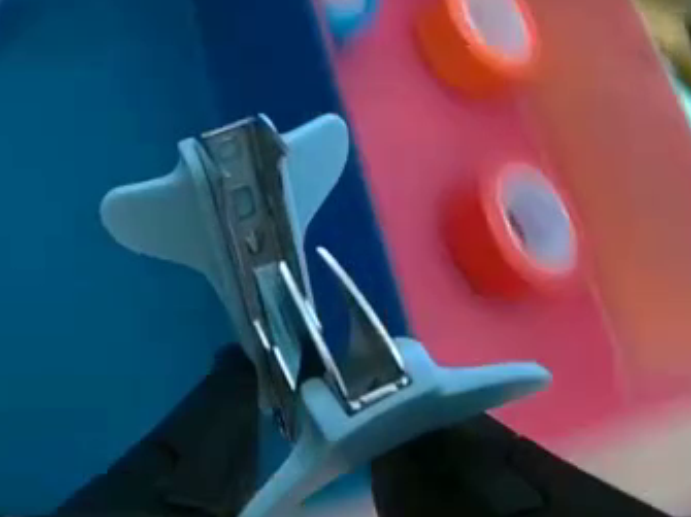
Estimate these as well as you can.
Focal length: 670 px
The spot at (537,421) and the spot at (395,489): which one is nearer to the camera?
The spot at (395,489).
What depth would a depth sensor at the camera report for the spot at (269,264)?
3.7 inches.
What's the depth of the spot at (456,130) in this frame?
13.5 inches.
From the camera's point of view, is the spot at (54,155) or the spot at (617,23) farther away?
The spot at (617,23).
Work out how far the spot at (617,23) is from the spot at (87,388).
11.4 inches.
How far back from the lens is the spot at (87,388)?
8.0 inches.
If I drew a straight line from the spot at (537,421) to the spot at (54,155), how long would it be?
8.9 inches.
